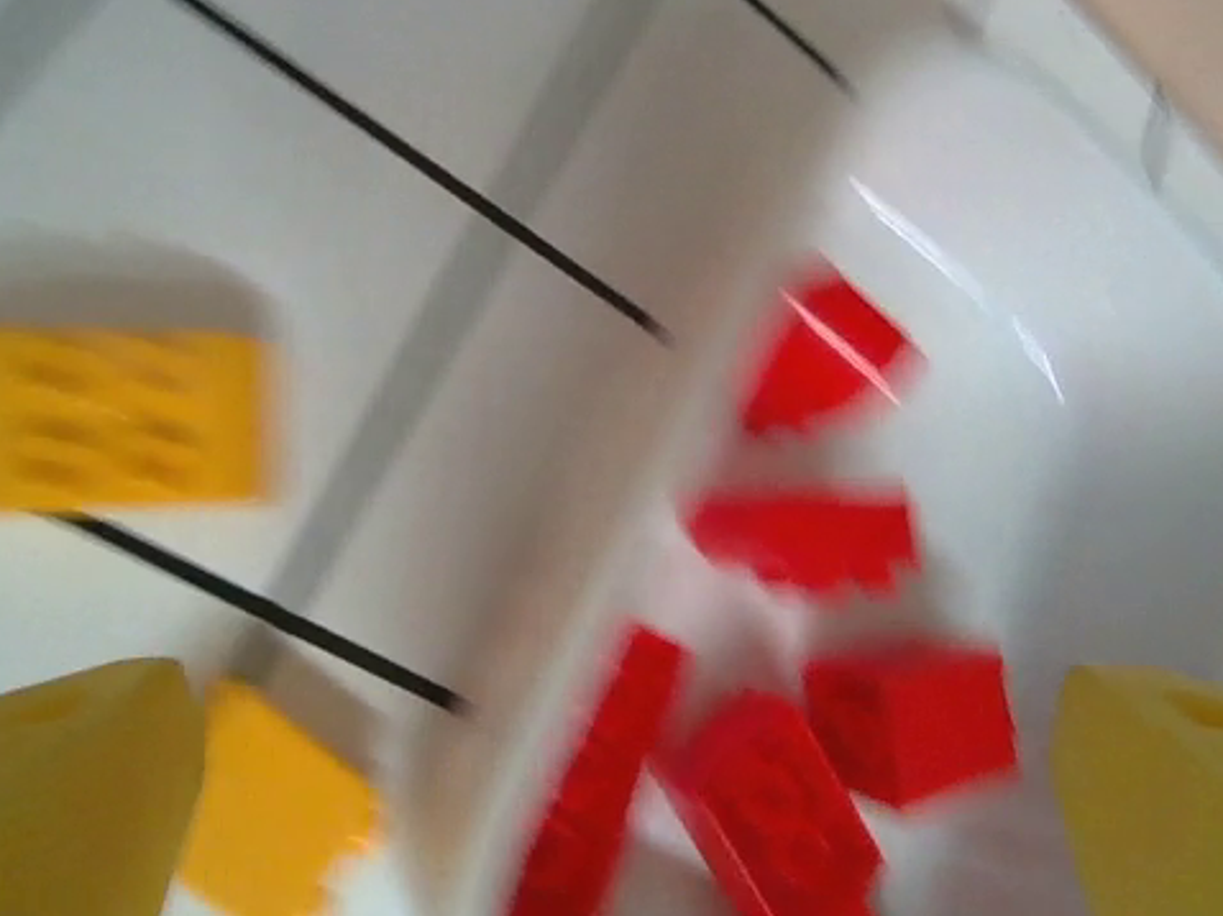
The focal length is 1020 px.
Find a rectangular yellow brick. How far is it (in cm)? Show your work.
Position in the image: (90, 418)
Edges: (93, 326), (93, 507)
Size in the image = 507 - 326 = 181 px
Physical size ≈ 3.1 cm
Depth = focal length * physical size / size in the image = 1020 * 3.1 / 181 = 17.5 cm
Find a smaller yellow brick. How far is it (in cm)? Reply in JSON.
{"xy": [285, 812], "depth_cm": 18.5}
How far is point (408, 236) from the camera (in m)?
0.226
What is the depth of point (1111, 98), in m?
0.359
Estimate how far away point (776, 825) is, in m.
0.223
